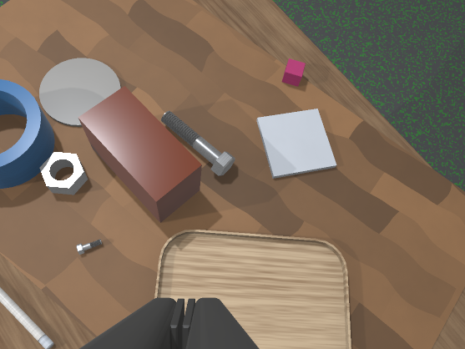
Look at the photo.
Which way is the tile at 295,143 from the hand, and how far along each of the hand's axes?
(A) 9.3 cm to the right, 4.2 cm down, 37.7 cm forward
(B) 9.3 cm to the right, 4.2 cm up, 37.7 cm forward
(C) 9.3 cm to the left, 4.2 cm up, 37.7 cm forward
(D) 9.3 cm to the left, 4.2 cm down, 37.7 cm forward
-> (B)
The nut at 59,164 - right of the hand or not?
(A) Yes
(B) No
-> (B)
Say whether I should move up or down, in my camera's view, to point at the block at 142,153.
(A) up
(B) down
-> (A)
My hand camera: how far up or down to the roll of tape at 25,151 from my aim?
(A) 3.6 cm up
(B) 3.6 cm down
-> (A)
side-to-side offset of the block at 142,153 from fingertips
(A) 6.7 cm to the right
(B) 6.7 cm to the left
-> (B)
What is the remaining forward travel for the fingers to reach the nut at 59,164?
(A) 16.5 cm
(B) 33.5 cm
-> (B)
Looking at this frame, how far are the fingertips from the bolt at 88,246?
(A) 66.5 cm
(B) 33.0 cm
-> (B)
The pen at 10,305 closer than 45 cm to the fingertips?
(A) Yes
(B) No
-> (A)
